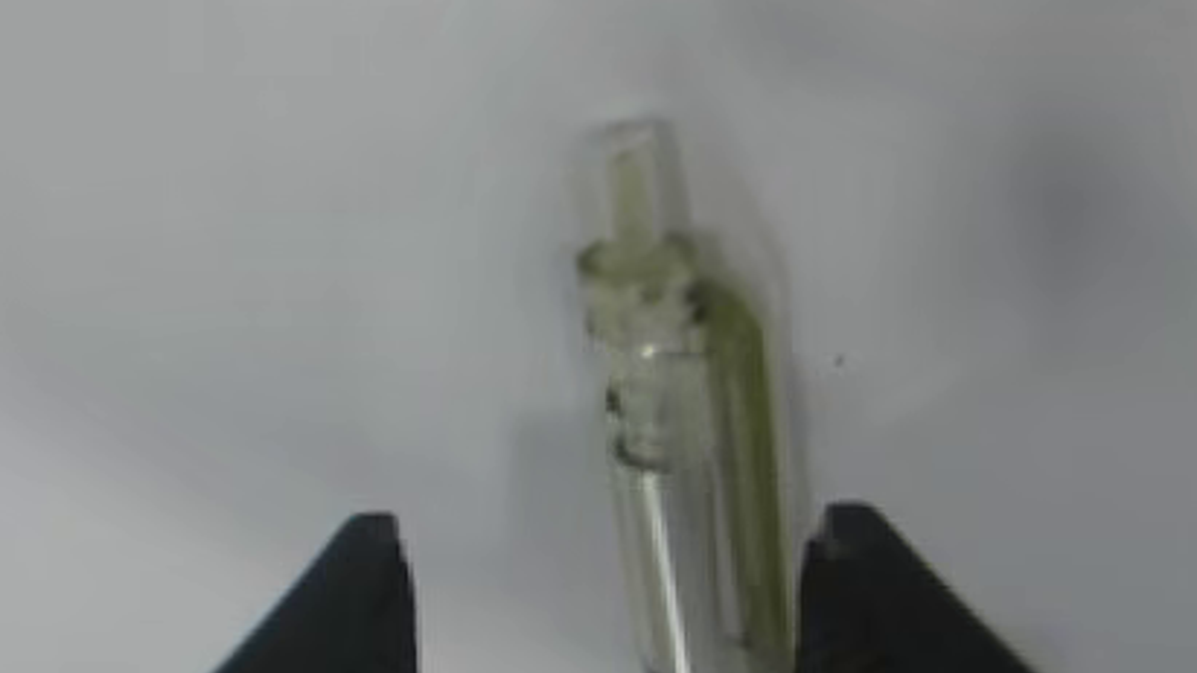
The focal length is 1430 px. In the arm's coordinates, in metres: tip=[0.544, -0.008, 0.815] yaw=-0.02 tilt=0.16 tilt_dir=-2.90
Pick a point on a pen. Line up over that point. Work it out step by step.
Pen: at (694, 656)
Spot straight below the gripper: (617, 467)
Gap right in the picture ≈ 0.007 m
Gap up in the picture ≈ -0.020 m
Picture right, in the arm's axes = (cos(yaw), sin(yaw)) = (cos(-0.02), sin(-0.02)) = (1.000, -0.020)
Picture up, in the arm's axes = (-sin(yaw), cos(yaw)) = (0.020, 1.000)
Move = gap right × picture right + gap up × picture up = 0.007 × (1.000, -0.020) + (-0.020) × (0.020, 1.000) = (0.007, -0.020) m
Goal = tip + move = (0.544, -0.008) + (0.007, -0.020) = (0.551, -0.028) m
Distance to move = √(0.007² + (-0.020)²) = 0.021 m
Lined up before moving (within 0.02 m)? 0.021 ≥ 0.02, so no
